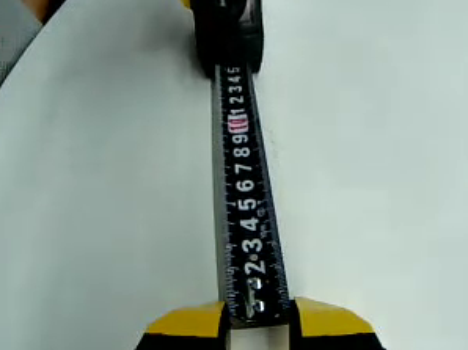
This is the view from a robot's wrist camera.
Does the tape measure at <256, 294> measure less than 4.3 cm from side to side? yes
i need the depth for the tape measure at <256, 294>
Answer in cm. 11.4 cm
